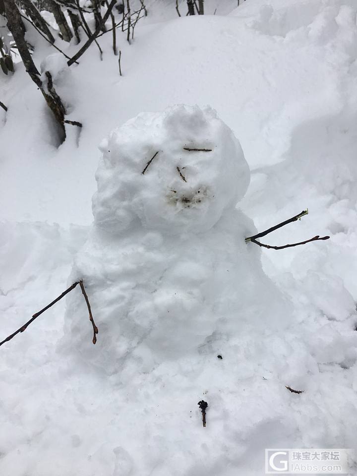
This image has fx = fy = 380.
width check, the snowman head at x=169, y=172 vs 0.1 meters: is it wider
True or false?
True.

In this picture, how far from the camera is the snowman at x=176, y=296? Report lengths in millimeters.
831 millimeters.

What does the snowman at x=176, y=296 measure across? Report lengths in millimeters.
463 millimeters.

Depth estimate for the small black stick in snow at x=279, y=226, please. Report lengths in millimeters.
785 millimeters.

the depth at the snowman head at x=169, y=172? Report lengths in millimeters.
771 millimeters.

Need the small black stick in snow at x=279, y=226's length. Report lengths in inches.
6.9 inches.

